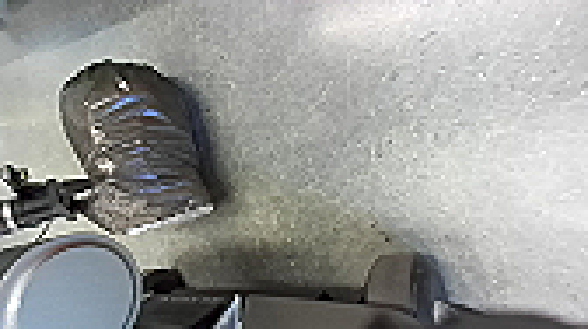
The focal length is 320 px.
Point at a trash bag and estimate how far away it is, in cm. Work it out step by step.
Location: (127, 113)
Endpoints: (113, 63), (156, 226)
Apparent size = √((156 - 113)² + (226 - 63)²) = 169 px
Actual size ≈ 28.0 cm
Distance from the camera = focal length × actual size / apparent size = 320 × 28.0 / 169 = 53.0 cm
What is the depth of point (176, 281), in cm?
73.4
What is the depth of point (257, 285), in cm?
62.8
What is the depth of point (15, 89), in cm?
111.8
